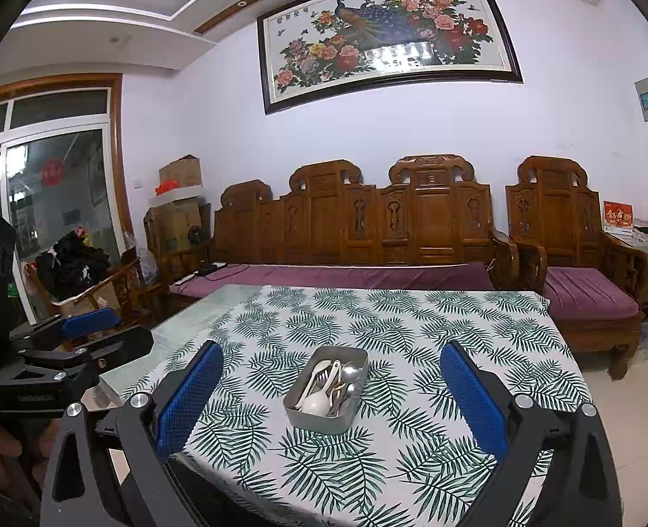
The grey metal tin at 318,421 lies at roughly 1.3 ft from the camera.
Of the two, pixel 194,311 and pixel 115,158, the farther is pixel 115,158.
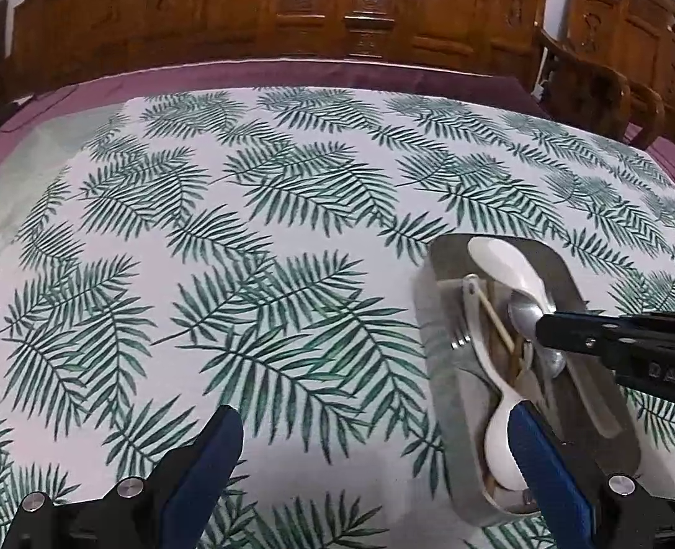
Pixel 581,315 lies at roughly 0.6 ft from the camera.
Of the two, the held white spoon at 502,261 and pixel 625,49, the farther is pixel 625,49.
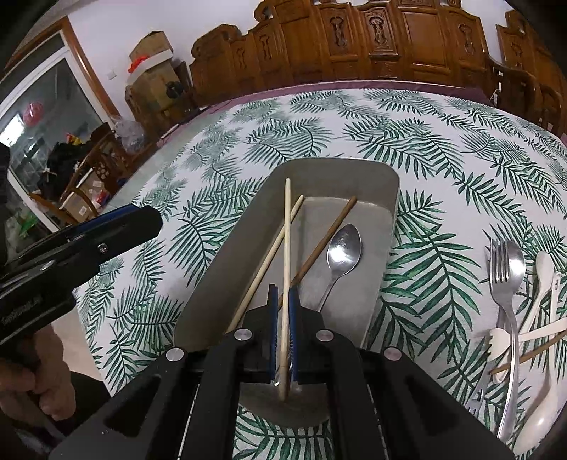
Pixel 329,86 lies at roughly 2.9 ft from the camera.
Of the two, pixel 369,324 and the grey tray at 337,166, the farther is the grey tray at 337,166.
